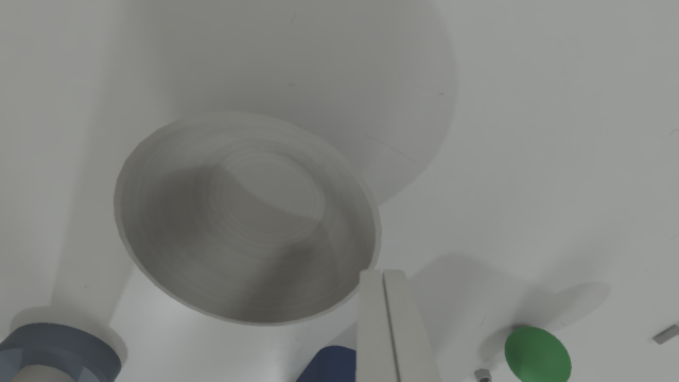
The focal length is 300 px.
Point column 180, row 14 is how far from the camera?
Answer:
5.3 inches.
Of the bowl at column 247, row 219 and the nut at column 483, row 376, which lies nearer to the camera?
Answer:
The bowl.
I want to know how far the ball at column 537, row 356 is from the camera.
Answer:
8.3 inches.
